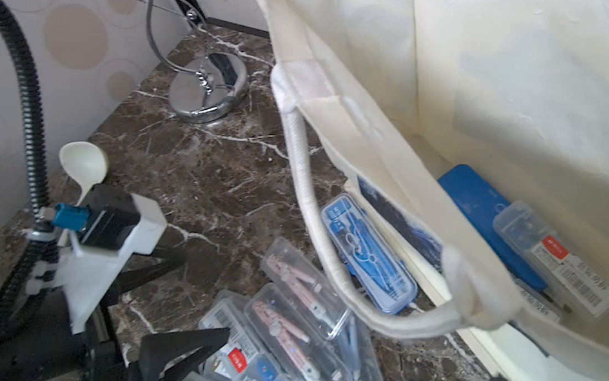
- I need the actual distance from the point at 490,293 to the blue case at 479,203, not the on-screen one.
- About 0.301 meters.
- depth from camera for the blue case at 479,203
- About 0.400 meters.
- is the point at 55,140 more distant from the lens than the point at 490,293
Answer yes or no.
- Yes.
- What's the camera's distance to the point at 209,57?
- About 0.715 meters.
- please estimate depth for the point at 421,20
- About 0.347 meters.
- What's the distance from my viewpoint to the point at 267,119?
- About 0.623 meters.
